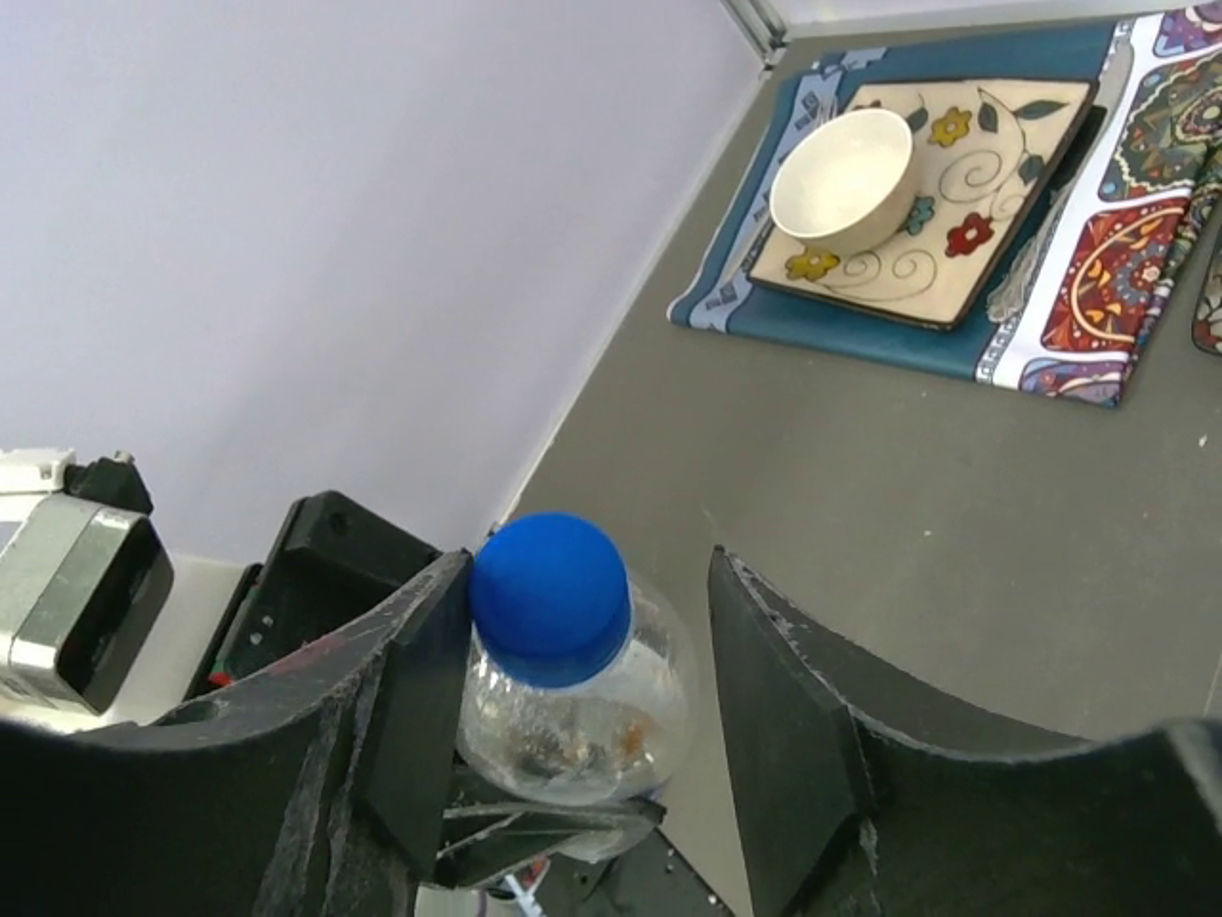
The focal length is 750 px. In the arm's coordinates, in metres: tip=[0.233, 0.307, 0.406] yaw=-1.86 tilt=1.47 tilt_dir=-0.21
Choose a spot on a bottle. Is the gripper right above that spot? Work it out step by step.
Bottle: pixel (600, 654)
Where the gripper would land: (592, 566)
Error right in the picture ≈ 0.004 m
Error up in the picture ≈ -0.019 m
Picture right, in the arm's axes = (cos(yaw), sin(yaw)) = (cos(-1.86), sin(-1.86)) = (-0.285, -0.958)
Picture up, in the arm's axes = (-sin(yaw), cos(yaw)) = (0.958, -0.285)
Move = error right × picture right + error up × picture up = 0.004 × (-0.285, -0.958) + (-0.019) × (0.958, -0.285) = (-0.019, 0.002) m
Goal = tip + move = (0.233, 0.307) + (-0.019, 0.002) = (0.214, 0.309) m
Distance to move = √((-0.019)² + 0.002²) = 0.019 m
Lined up (within 0.02 m)? 0.019 < 0.02, so yes
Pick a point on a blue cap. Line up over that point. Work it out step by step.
Blue cap: pixel (548, 577)
Where the gripper would land: (592, 566)
Error right in the picture ≈ 0.001 m
Error up in the picture ≈ -0.007 m
Picture right, in the arm's axes = (cos(yaw), sin(yaw)) = (cos(-1.86), sin(-1.86)) = (-0.285, -0.958)
Picture up, in the arm's axes = (-sin(yaw), cos(yaw)) = (0.958, -0.285)
Move = error right × picture right + error up × picture up = 0.001 × (-0.285, -0.958) + (-0.007) × (0.958, -0.285) = (-0.007, 0.001) m
Goal = tip + move = (0.233, 0.307) + (-0.007, 0.001) = (0.226, 0.308) m
Distance to move = √((-0.007)² + 0.001²) = 0.007 m
Lined up before moving (within 0.02 m)? 0.007 < 0.02, so yes
